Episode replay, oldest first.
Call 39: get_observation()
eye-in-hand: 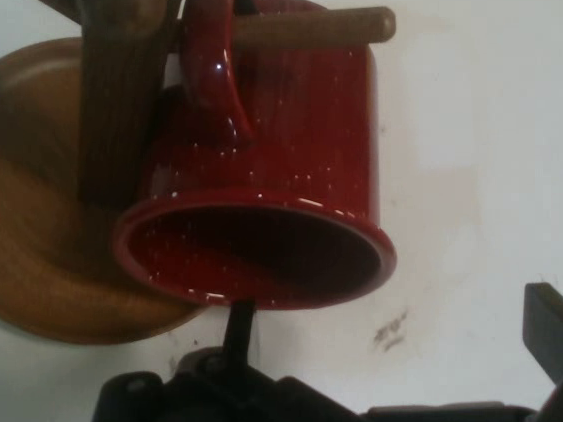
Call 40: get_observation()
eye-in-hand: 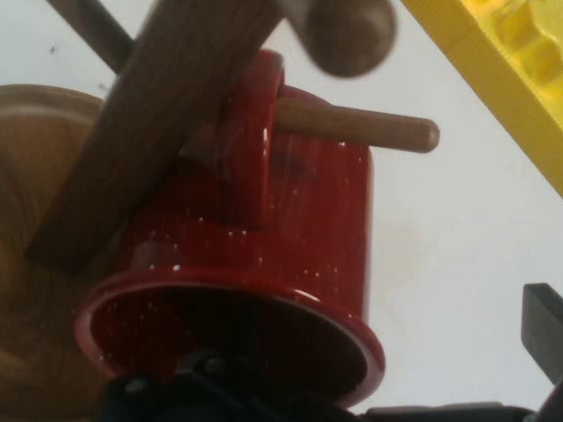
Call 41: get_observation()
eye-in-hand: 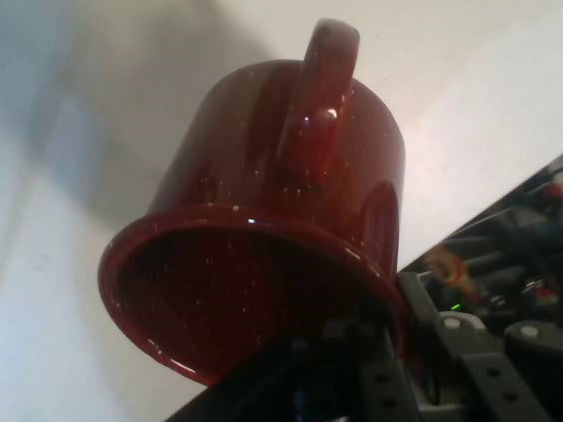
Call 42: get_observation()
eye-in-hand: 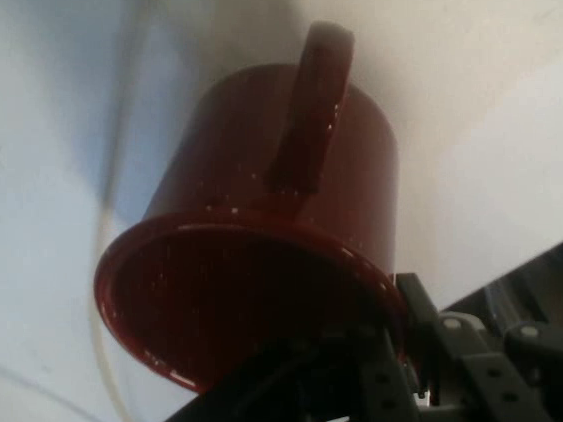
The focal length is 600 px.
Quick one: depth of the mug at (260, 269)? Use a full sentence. Looking through the camera, the mug at (260, 269) is about 22.4 centimeters away.
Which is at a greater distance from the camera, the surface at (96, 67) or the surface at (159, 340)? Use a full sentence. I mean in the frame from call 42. Depth comparison of the surface at (96, 67) and the surface at (159, 340): the farther is the surface at (96, 67).
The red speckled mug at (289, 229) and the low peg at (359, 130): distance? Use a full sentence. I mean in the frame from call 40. From the red speckled mug at (289, 229) to the low peg at (359, 130) it is 3.7 centimeters.
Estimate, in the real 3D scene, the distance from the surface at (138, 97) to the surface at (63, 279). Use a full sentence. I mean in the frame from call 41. The distance separating the surface at (138, 97) and the surface at (63, 279) is roughly 10.4 centimeters.
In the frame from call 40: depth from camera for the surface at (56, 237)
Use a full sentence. Seen from the camera, the surface at (56, 237) lies at a depth of 22.0 centimeters.
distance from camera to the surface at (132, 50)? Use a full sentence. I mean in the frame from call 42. The surface at (132, 50) appears at a camera distance of 23.1 centimeters.
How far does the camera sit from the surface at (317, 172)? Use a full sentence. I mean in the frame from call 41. From the lens, the surface at (317, 172) is about 15.1 centimeters away.
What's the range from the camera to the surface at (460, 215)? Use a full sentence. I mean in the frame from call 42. The surface at (460, 215) lies at roughly 26.9 centimeters from the camera.
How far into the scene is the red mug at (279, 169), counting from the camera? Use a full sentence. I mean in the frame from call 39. The red mug at (279, 169) is at a depth of 17.7 centimeters.
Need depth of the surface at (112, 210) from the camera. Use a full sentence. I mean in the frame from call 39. The camera is separated from the surface at (112, 210) by 27.3 centimeters.
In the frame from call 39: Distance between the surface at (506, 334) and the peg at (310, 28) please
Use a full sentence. The peg at (310, 28) lies at a distance from the surface at (506, 334) of about 23.0 centimeters.
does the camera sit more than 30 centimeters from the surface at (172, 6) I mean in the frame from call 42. no
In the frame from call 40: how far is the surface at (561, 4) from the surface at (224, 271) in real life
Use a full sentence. The distance of the surface at (224, 271) from the surface at (561, 4) is about 74.2 centimeters.
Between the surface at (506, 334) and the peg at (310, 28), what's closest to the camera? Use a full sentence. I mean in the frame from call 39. Between the peg at (310, 28) and the surface at (506, 334), the nearer to the camera turns out to be the peg at (310, 28).
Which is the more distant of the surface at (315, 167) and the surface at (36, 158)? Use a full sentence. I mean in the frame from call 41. Between the surface at (36, 158) and the surface at (315, 167), the one that lies farther from the camera is the surface at (36, 158).
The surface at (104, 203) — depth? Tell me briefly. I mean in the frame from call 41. The camera depth at the surface at (104, 203) is 31.0 centimeters.
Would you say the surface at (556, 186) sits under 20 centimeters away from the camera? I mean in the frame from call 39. no
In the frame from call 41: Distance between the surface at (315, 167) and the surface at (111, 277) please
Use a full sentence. Measured in 3D, the distance from the surface at (315, 167) to the surface at (111, 277) is 6.4 centimeters.
